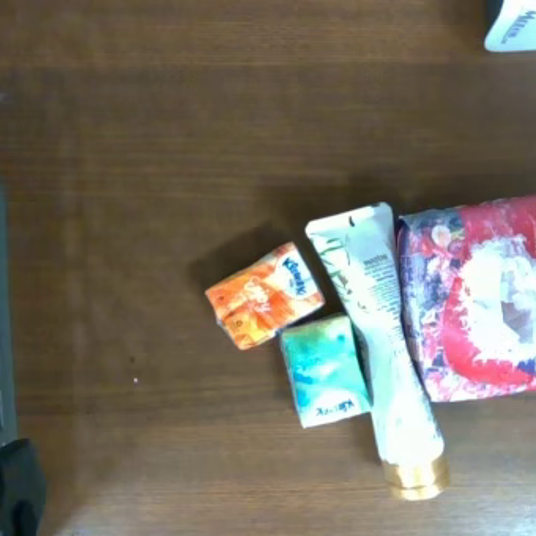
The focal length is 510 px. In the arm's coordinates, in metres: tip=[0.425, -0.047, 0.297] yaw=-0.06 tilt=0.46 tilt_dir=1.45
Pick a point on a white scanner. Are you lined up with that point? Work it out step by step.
White scanner: at (535, 24)
Going straight down, the gripper lands at: (285, 332)
Offset right in the picture ≈ 0.176 m
Offset up in the picture ≈ 0.225 m
Picture right, in the arm's axes = (cos(yaw), sin(yaw)) = (cos(-0.06), sin(-0.06)) = (0.998, -0.060)
Picture up, in the arm's axes = (-sin(yaw), cos(yaw)) = (0.060, 0.998)
Move = offset right × picture right + offset up × picture up = 0.176 × (0.998, -0.060) + 0.225 × (0.060, 0.998) = (0.189, 0.214) m
New position = tip + move = (0.425, -0.047) + (0.189, 0.214) = (0.614, 0.167) m
Distance to move = √(0.189² + 0.214²) = 0.286 m
Lined up (within 0.02 m)? 0.286 ≥ 0.02, so no
